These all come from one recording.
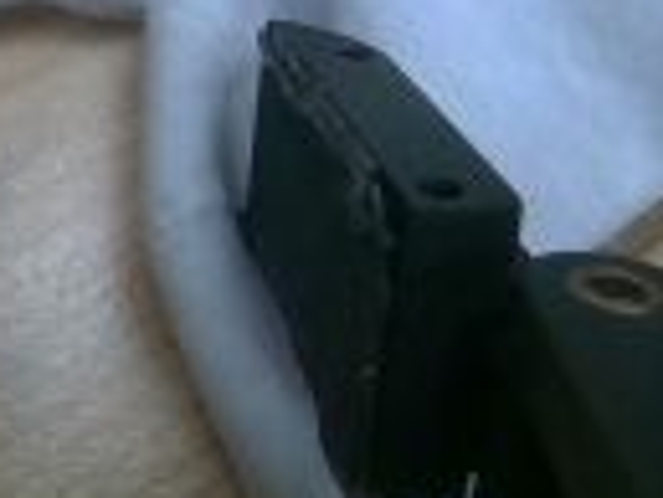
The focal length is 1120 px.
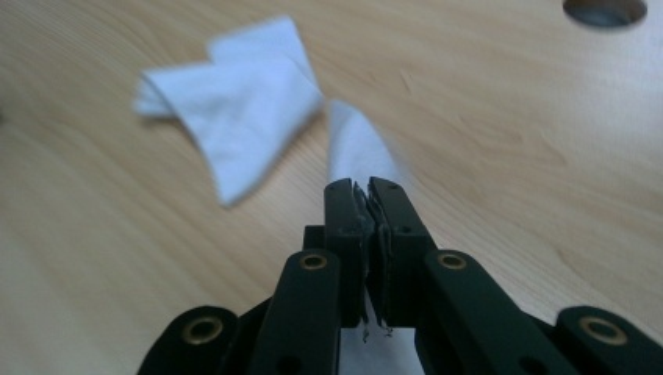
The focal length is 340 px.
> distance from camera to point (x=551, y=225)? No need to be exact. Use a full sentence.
The estimated depth of point (x=551, y=225) from the camera is 7 inches.
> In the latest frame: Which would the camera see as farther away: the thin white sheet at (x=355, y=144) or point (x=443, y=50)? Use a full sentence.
Comparing point (x=443, y=50) and the thin white sheet at (x=355, y=144), the more distant object is point (x=443, y=50).
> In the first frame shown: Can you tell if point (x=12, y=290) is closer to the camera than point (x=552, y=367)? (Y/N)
N
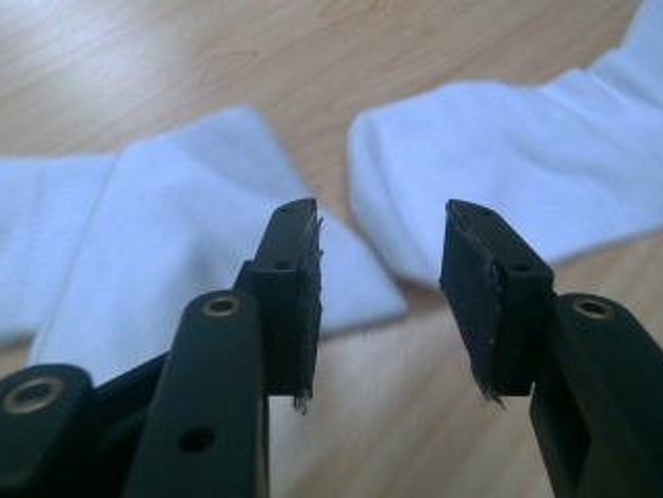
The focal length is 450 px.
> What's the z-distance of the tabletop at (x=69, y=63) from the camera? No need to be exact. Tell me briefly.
The scene depth at the tabletop at (x=69, y=63) is 8 inches.
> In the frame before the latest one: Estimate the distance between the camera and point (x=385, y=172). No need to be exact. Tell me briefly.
Along the camera's viewing axis, point (x=385, y=172) is 8 inches out.
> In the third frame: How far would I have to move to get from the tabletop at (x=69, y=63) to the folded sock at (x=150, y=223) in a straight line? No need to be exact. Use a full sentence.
Going straight from the tabletop at (x=69, y=63) to the folded sock at (x=150, y=223) covers 5 inches.
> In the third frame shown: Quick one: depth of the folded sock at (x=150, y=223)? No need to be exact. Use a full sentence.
Seen from the camera, the folded sock at (x=150, y=223) lies at a depth of 5 inches.
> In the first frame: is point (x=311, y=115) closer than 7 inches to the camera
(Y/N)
Y
